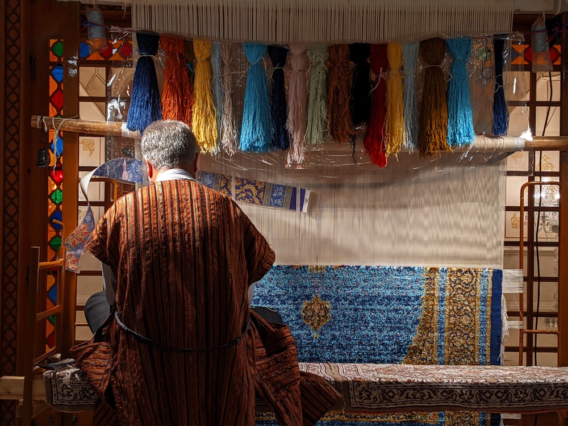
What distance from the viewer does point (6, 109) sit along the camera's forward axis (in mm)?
2658

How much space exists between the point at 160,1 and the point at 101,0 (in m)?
0.32

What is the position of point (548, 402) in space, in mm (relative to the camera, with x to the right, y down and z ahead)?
(1171, 839, 2252)

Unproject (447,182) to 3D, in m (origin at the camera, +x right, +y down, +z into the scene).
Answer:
(0.87, -0.16, 2.70)

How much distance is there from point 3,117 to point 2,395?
4.54 ft

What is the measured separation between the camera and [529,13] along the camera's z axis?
274 cm

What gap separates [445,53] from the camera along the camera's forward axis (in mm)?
2580

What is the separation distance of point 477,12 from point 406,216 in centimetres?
106

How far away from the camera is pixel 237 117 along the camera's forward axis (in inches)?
103

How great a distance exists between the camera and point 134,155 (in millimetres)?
2600

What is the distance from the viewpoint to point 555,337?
13.8 feet

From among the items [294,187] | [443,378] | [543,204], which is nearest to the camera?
[443,378]

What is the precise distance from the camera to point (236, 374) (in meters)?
1.70

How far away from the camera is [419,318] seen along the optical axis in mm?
2715

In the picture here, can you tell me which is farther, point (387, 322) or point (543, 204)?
point (543, 204)

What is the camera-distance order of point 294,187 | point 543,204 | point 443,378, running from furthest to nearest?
point 543,204
point 294,187
point 443,378

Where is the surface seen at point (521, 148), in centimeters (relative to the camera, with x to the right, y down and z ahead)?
(120, -32, 256)

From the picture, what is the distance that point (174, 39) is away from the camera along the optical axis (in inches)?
98.4

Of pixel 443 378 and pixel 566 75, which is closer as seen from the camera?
pixel 443 378

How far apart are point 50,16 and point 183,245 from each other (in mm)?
1764

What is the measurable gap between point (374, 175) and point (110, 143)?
1.38 meters

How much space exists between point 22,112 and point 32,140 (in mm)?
160

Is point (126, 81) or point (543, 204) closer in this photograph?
point (126, 81)
